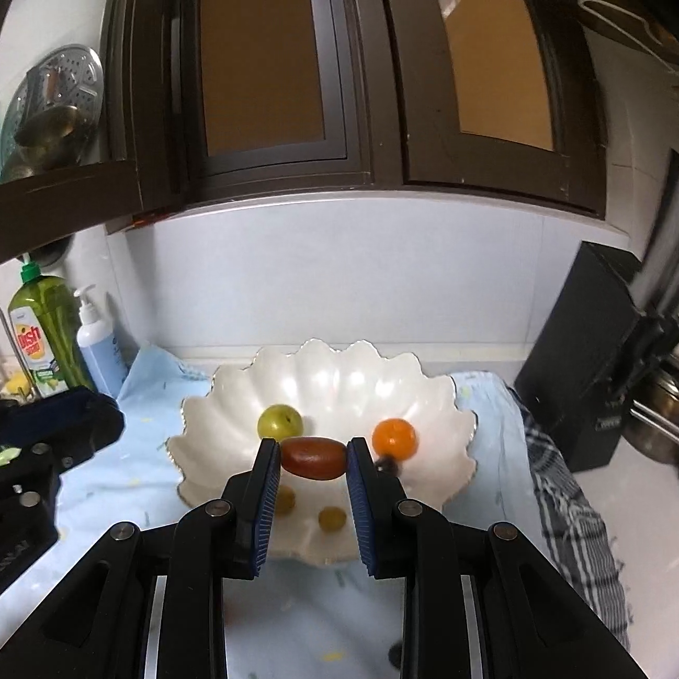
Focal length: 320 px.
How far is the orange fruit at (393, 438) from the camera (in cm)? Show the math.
True size ~ 4.8 cm
Opposite edges: (372, 431), (418, 447)
Apparent size = sqrt((418 - 372)**2 + (447 - 431)**2) = 49 px
Depth = focal length * true size / apparent size = 320 * 4.8 / 49 = 31.3 cm
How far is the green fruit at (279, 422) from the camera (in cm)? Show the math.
True size ~ 4.6 cm
Opposite edges: (257, 422), (303, 422)
Apparent size = 303 - 257 = 46 px
Depth = focal length * true size / apparent size = 320 * 4.6 / 46 = 32.0 cm
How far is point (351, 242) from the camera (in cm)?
35.4
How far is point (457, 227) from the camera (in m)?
0.326
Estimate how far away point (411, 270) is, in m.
0.362
